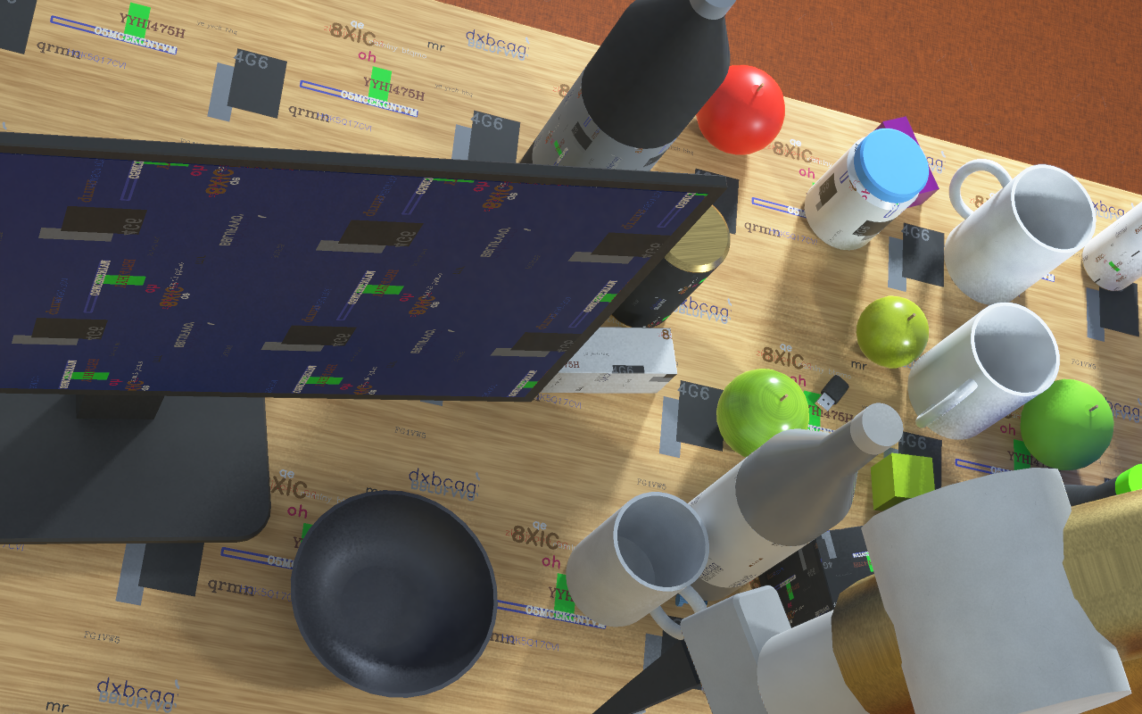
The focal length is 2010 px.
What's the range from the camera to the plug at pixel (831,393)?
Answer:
5 feet
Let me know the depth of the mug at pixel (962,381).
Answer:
5 feet
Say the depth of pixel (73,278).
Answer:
4 feet
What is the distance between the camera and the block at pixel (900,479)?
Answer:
5 feet
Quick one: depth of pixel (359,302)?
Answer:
4 feet
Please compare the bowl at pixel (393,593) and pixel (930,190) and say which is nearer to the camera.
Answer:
the bowl at pixel (393,593)
